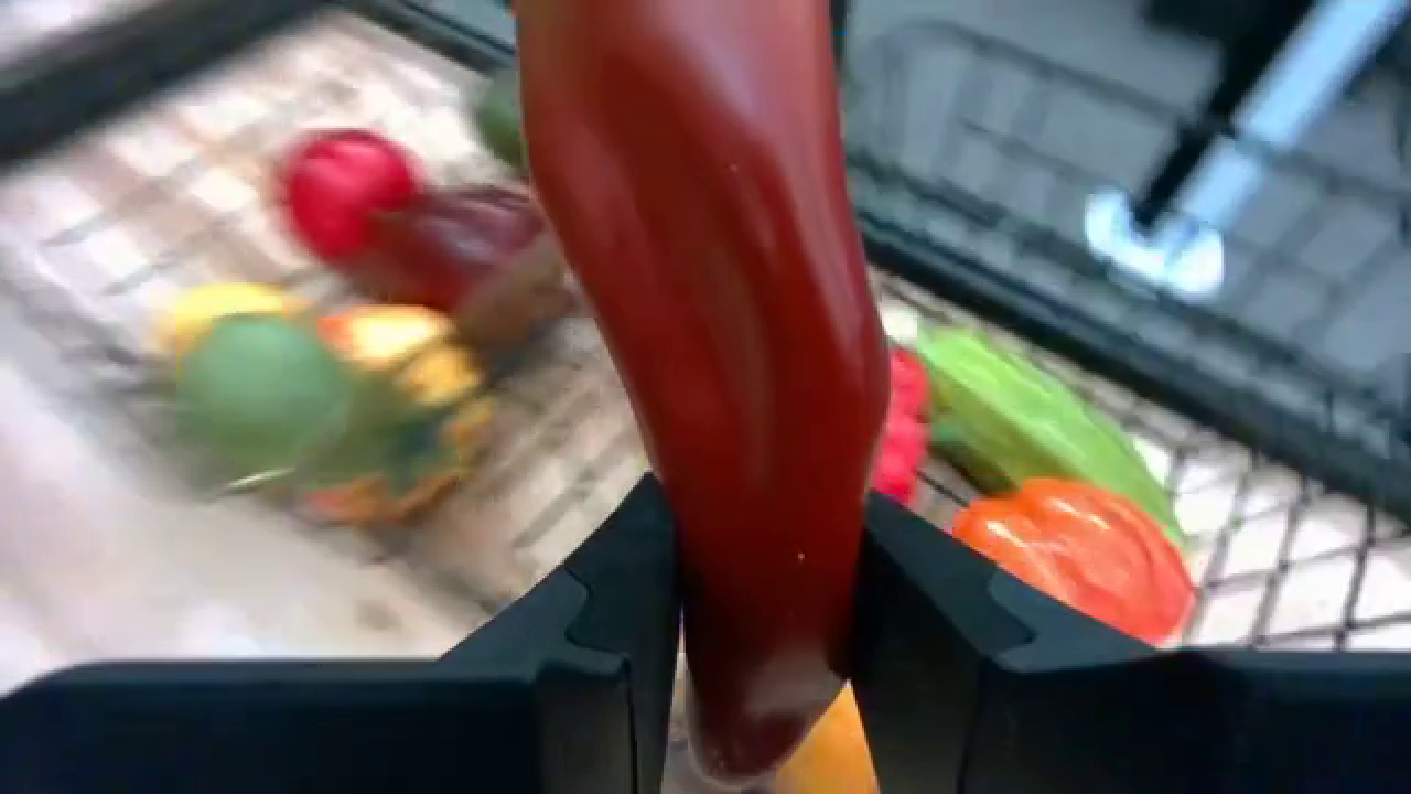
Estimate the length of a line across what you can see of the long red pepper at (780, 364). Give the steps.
Actual span ≈ 2.9 cm
Edge pixels: (626, 391), (884, 347)
Span in pixels = sqrt((884 - 626)^2 + (391 - 347)^2) = 262 px
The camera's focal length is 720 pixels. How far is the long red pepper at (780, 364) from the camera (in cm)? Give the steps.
Distance from the camera = focal length * actual span / span in pixels = 720 * 2.9 / 262 = 8.0 cm
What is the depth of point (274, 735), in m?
0.035
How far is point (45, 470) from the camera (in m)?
0.310
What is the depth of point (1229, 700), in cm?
3.6
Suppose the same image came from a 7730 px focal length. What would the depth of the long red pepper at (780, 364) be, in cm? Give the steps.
Distance from the camera = focal length * actual span / span in pixels = 7730 * 2.9 / 262 = 85.6 cm
